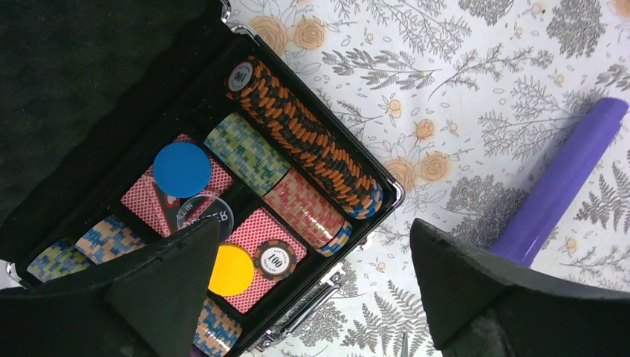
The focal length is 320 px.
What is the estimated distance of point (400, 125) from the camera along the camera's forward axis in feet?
1.027

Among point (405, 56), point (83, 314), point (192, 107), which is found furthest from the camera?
point (405, 56)

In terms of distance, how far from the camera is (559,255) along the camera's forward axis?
34.7 cm

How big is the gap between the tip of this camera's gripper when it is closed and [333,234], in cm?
13.3

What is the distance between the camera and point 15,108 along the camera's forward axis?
0.676 feet

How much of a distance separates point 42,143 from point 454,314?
0.952ft

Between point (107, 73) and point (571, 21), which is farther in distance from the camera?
point (571, 21)

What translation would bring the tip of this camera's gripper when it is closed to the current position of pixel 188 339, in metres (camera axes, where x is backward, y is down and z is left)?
(0.036, 0.037, 0.044)

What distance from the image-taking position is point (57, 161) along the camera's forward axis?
0.834 ft

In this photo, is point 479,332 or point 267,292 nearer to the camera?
point 479,332

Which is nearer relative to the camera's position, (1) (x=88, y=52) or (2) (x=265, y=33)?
(1) (x=88, y=52)

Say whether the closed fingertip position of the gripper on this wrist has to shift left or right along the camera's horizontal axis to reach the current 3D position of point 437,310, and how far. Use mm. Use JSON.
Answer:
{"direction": "right", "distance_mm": 45}

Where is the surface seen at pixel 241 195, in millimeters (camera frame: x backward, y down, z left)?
(-295, 13, 70)

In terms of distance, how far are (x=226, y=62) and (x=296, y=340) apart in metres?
0.286

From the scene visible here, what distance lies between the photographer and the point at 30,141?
0.748ft

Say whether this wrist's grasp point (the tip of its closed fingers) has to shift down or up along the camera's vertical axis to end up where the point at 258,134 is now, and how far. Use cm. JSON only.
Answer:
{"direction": "up", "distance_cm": 5.9}

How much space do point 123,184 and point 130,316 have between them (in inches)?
9.32

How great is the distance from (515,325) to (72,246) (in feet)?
1.088

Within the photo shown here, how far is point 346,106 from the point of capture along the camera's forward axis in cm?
30.7

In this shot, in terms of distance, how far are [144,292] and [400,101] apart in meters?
0.280

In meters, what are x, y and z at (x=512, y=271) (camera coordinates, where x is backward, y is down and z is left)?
(-0.082, 0.023, -0.051)

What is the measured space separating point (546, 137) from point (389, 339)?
0.270m

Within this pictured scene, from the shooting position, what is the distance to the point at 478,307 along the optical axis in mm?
83

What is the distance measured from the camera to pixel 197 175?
285 millimetres

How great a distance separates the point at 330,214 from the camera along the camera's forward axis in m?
0.280

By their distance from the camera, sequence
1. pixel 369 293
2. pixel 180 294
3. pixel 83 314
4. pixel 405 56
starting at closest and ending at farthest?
pixel 83 314, pixel 180 294, pixel 405 56, pixel 369 293

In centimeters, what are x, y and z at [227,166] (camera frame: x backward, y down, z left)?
(-27.5, -1.3, 7.6)
